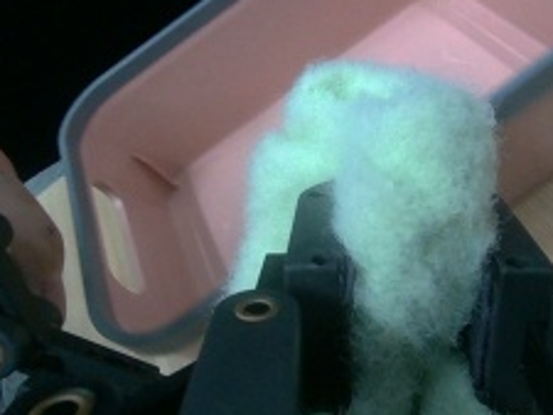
Prompt: Ranking point [188, 52] and point [446, 227] by distance from the camera, which comes out farther?
Response: Point [188, 52].

Prompt: Kindly provide the distance between point [254, 401] and point [301, 367]. [m]
Response: About 0.008 meters.

Prompt: Which is the far one, the sock located at [401, 155] or point [227, 195]?
Response: Point [227, 195].

Prompt: Camera-to-point [18, 207] range (m)?
Response: About 0.155 meters.

Prompt: Which object lies further away from the lens, point [426, 109] or point [254, 401]?
Response: Point [426, 109].

